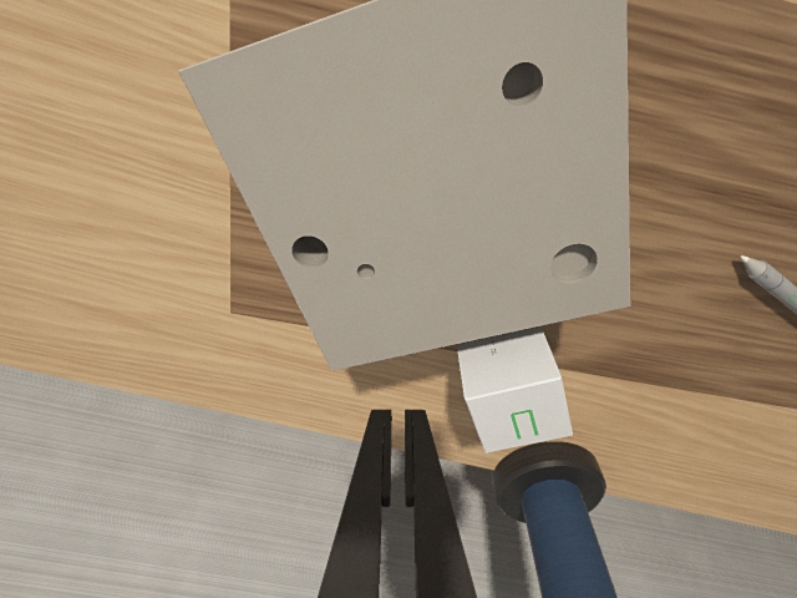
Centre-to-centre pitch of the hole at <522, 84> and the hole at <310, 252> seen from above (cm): 10
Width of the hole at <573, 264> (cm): 2
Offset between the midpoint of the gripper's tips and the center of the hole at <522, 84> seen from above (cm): 9
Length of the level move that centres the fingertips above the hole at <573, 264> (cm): 7
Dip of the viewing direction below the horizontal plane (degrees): 56
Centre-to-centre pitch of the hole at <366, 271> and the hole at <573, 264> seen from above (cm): 8
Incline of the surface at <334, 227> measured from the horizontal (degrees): 0
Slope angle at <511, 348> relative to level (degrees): 90
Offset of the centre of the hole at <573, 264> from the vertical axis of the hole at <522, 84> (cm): 7
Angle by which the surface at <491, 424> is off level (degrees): 0
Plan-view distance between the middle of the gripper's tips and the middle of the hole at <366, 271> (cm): 2
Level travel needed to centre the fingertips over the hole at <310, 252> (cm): 4
